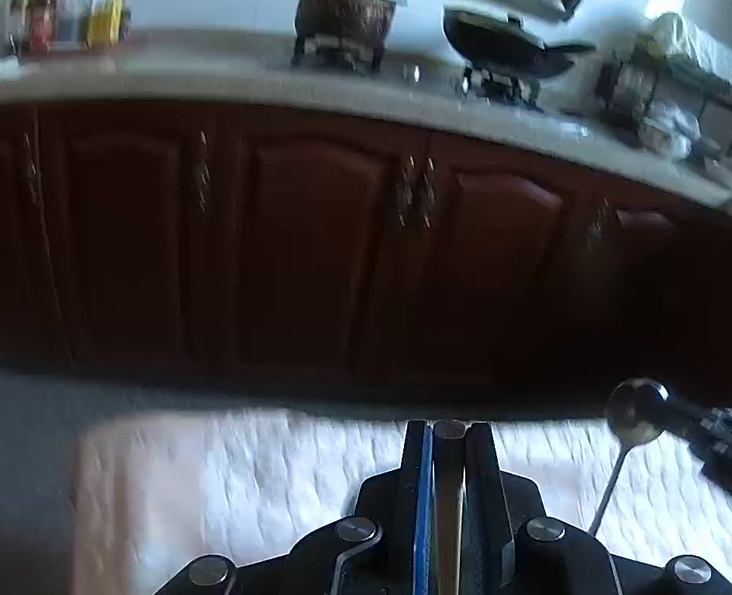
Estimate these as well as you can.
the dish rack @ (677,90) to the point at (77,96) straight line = 1.604 m
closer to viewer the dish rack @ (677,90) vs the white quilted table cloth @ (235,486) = The white quilted table cloth
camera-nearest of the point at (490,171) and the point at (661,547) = The point at (661,547)
